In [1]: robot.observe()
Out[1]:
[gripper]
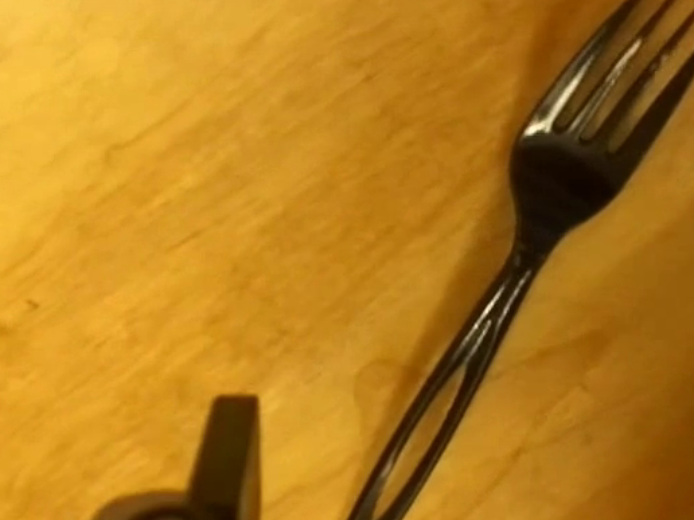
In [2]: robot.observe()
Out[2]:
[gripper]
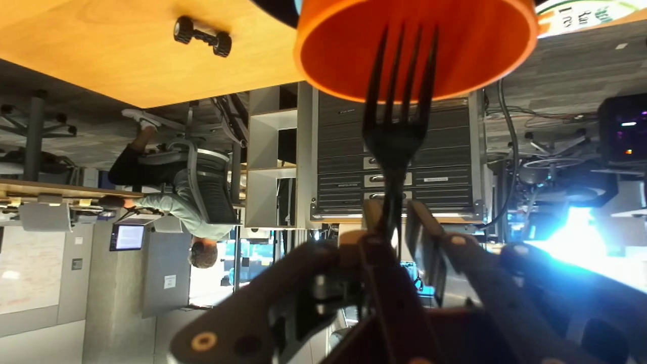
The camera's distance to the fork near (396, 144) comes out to 14.2cm.
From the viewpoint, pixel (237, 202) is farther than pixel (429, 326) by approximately 259.6cm.
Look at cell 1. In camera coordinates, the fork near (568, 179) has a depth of 23.2cm.
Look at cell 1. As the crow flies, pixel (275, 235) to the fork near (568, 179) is 7.0cm.
